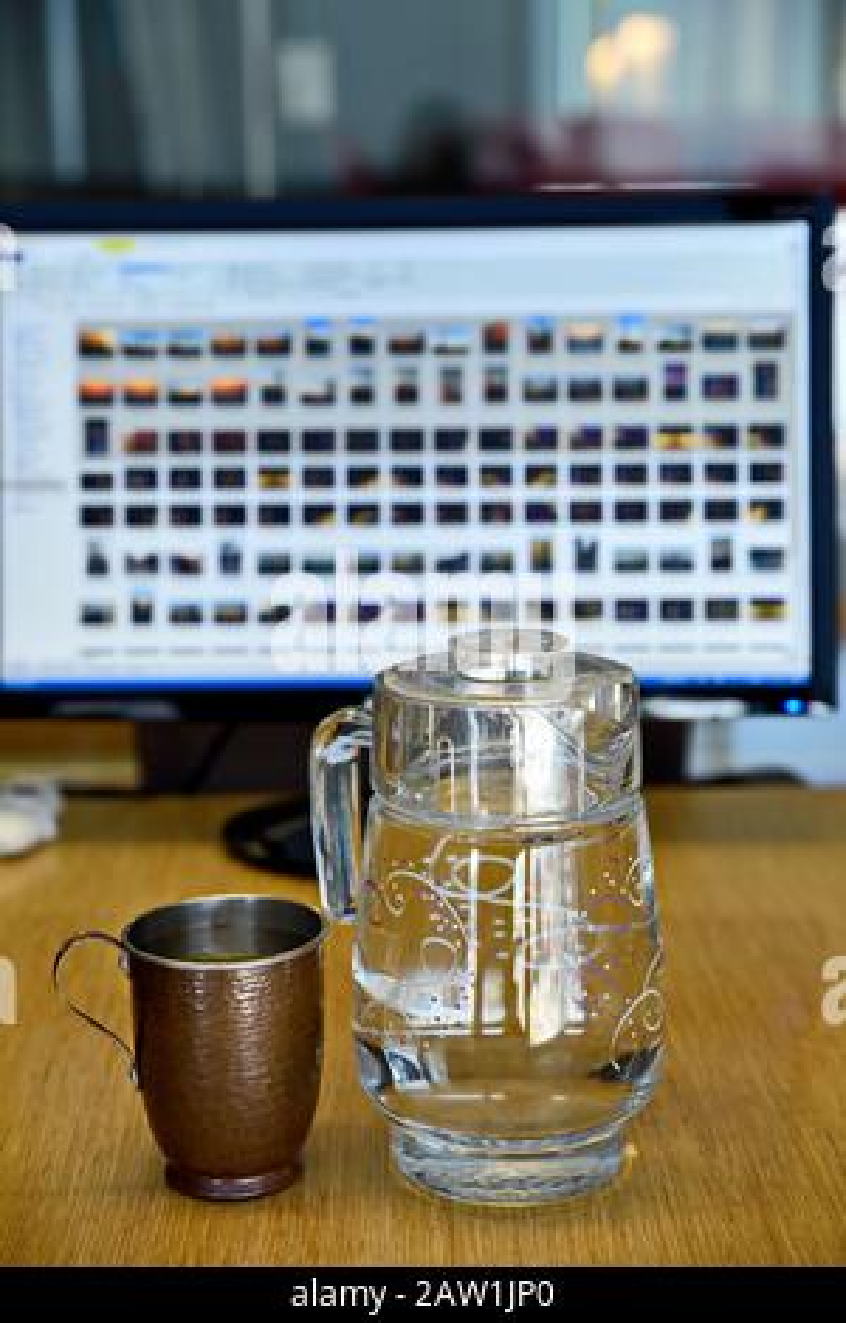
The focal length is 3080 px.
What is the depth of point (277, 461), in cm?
165.1
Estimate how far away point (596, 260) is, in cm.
162.4
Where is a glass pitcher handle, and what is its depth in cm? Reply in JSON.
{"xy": [339, 805], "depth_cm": 124.8}
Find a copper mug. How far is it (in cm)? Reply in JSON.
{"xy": [224, 1036], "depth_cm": 116.2}
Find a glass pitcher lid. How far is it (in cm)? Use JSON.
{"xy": [506, 729], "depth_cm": 115.6}
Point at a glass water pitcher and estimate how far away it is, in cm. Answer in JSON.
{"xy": [494, 912], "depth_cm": 115.5}
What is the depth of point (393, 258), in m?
1.63
